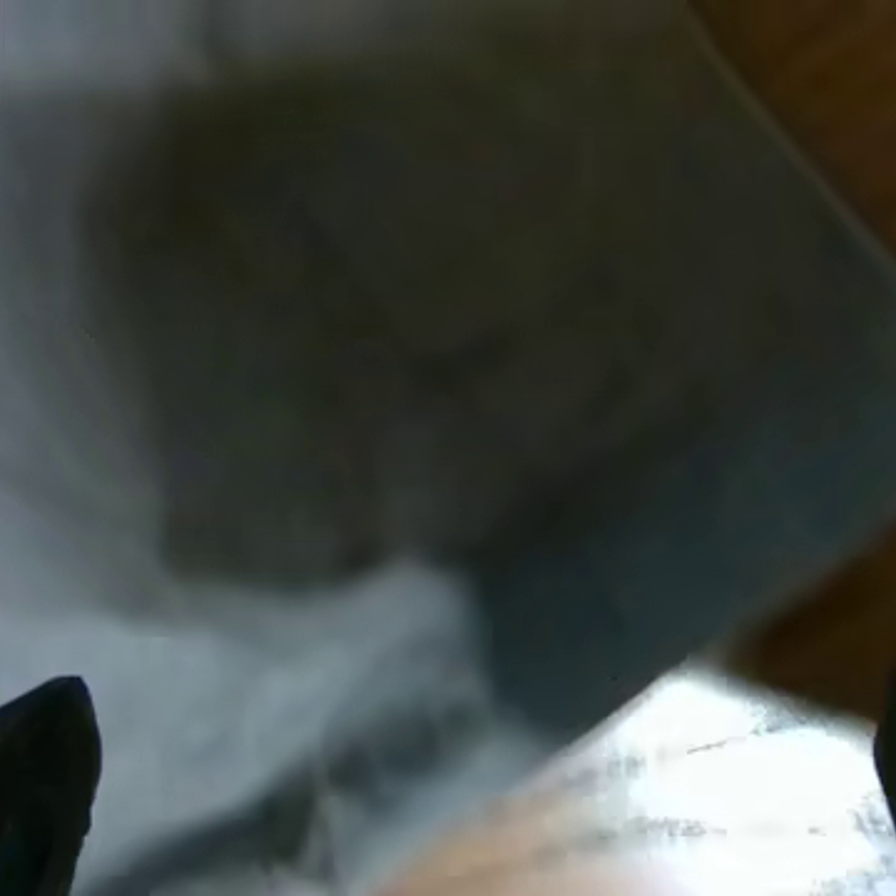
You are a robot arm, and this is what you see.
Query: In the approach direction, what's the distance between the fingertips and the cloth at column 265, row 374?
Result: Something like 42 mm.
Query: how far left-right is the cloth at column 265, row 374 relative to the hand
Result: Maybe 32 mm to the left.
